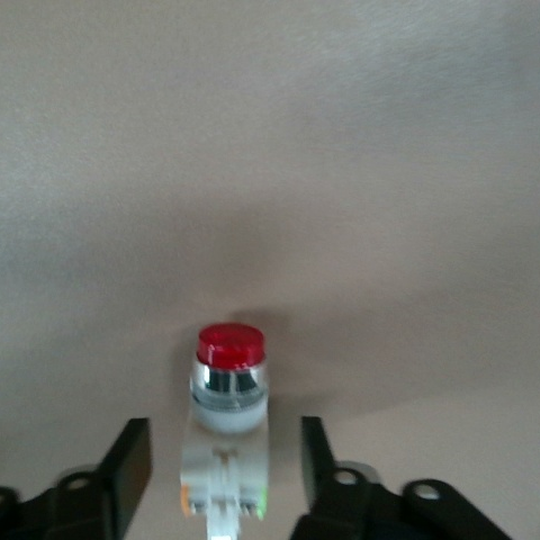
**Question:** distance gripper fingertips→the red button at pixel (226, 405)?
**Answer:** 2.6 centimeters

